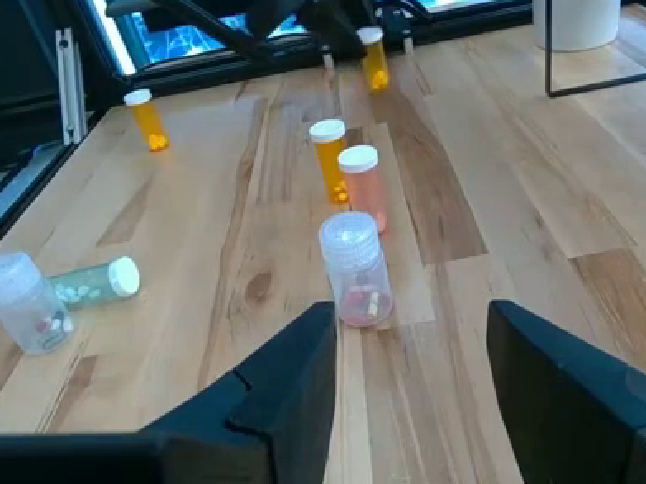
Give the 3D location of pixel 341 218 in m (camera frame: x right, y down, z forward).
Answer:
(0.011, -0.013, 0.291)

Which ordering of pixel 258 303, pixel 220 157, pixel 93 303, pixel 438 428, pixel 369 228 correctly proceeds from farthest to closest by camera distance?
pixel 220 157, pixel 93 303, pixel 258 303, pixel 369 228, pixel 438 428

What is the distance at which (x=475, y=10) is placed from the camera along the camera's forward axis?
0.701m

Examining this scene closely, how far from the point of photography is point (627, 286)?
286mm

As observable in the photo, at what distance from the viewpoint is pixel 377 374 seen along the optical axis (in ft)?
0.919

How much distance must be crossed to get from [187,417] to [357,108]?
1.756ft

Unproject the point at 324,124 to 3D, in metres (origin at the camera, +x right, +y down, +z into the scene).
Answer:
(0.002, -0.089, 0.403)

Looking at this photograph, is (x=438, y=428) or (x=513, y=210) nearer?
(x=438, y=428)

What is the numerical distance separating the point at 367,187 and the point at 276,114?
280 millimetres

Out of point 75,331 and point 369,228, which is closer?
point 369,228

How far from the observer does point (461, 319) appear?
0.972 feet

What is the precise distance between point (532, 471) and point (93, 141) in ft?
2.180

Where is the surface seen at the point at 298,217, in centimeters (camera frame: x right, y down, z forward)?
(-1.8, -2.0, 42.1)

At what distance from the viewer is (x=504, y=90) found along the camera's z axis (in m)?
0.526

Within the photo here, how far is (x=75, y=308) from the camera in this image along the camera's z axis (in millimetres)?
386

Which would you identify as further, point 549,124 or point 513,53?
point 513,53

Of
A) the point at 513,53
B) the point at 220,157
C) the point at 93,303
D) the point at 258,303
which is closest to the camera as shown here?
the point at 258,303

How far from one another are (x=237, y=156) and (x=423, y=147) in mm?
187

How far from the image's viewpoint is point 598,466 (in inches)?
2.47

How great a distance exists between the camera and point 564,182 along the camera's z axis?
0.377 metres

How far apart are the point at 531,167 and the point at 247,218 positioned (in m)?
0.229

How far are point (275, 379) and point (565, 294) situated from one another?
264 mm

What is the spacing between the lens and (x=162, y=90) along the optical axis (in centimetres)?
73.6
